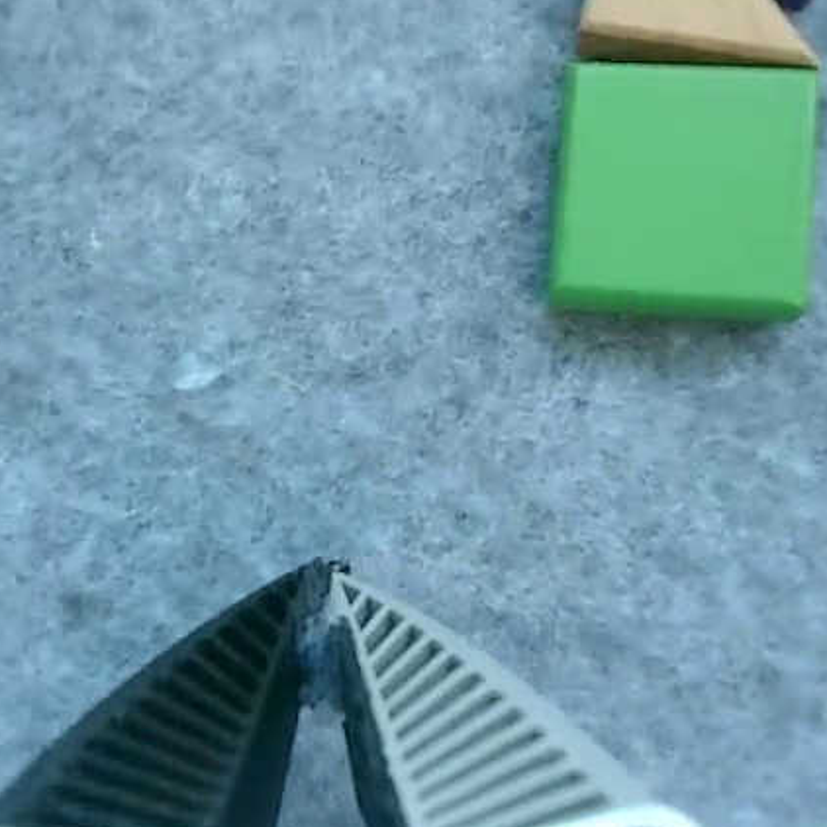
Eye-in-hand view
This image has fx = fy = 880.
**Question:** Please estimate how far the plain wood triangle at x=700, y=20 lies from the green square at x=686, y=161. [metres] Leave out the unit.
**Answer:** 0.021

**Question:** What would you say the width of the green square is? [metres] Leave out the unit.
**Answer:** 0.034

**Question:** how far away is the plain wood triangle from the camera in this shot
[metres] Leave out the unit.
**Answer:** 0.125

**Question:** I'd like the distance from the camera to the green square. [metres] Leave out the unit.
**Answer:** 0.123

